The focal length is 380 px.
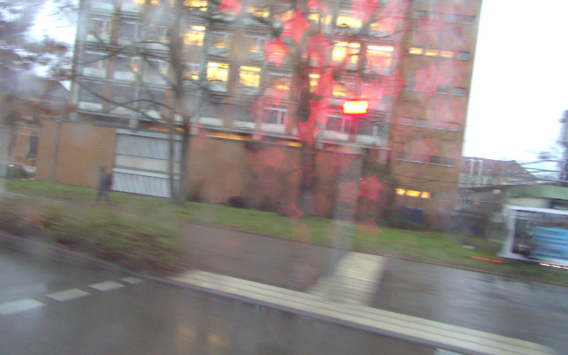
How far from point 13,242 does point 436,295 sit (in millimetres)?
8552

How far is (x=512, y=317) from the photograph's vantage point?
6483 mm

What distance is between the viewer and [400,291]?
7364 mm

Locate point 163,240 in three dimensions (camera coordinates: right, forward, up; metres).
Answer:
(-2.26, 6.96, -1.14)

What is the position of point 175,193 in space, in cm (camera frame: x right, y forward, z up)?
(-541, 1860, -78)

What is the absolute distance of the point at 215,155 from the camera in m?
28.3

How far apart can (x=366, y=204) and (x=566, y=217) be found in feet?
41.9

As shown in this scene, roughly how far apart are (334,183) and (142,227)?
2133 centimetres

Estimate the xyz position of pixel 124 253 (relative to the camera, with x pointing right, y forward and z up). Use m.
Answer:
(-3.01, 6.93, -1.37)

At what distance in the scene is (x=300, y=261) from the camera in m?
9.11

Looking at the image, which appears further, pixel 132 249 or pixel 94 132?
pixel 94 132

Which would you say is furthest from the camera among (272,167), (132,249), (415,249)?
(272,167)

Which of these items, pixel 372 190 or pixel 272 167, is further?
pixel 272 167

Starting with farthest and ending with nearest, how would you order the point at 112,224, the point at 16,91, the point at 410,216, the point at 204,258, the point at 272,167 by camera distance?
the point at 272,167
the point at 410,216
the point at 16,91
the point at 204,258
the point at 112,224

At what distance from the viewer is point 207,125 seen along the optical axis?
135 feet

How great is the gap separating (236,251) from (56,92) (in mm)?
6305

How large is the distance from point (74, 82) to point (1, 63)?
4.77ft

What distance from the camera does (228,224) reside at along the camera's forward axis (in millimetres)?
13809

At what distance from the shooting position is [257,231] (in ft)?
43.3

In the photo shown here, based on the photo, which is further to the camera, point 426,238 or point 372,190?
point 372,190

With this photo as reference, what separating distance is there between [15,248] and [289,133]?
35.0 m

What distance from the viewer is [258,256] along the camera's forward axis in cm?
896

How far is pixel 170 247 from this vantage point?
23.1 feet
